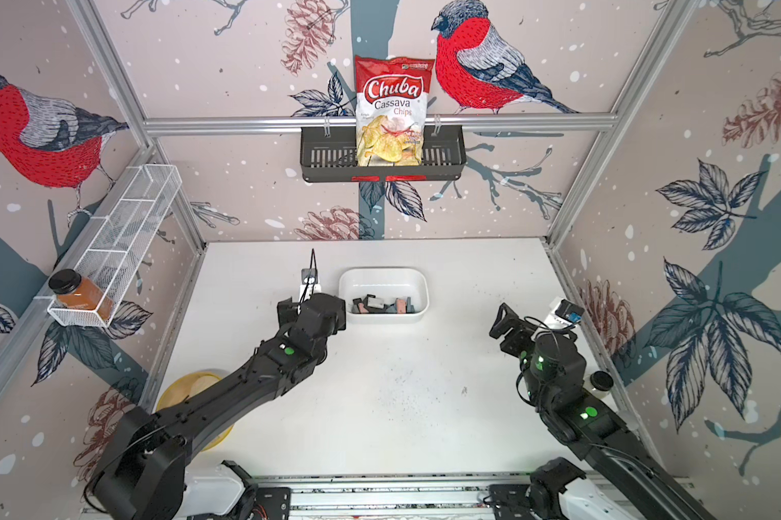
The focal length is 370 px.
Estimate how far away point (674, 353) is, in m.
0.811
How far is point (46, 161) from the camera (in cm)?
68.5
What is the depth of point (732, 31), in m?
0.670
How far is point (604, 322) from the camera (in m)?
1.034
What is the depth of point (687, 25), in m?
0.764
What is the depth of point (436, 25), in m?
0.820
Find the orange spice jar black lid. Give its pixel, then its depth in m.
(72, 290), 0.604 m
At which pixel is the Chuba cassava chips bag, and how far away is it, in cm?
(391, 93), 86.5 cm
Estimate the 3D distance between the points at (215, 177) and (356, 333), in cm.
61.8
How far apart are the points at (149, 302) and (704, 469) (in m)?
1.316
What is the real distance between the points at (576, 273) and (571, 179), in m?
0.287
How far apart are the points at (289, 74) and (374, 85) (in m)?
0.206
